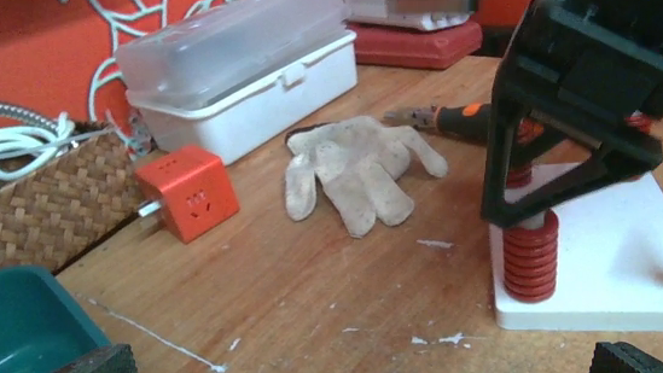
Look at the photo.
Operator: Which is in closer range of the fingertips, the large red coil spring located at (528, 248) or the white glove?
Robot: The large red coil spring
Operator: how far ahead along the gripper direction is the white base plate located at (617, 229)
Report lengths in mm.
Robot: 199 mm
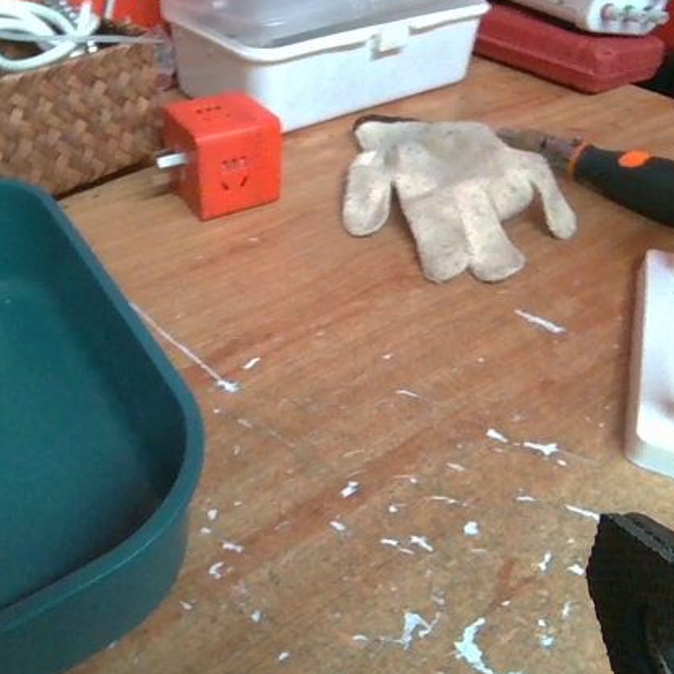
Operator: how far ahead along the gripper direction is the teal tray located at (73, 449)
Report lengths in mm.
Robot: 146 mm
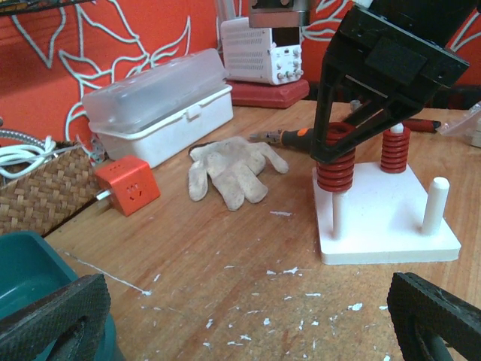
Operator: how far ahead along the gripper direction is the white base plate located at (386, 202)
Report lengths in mm.
Robot: 207 mm
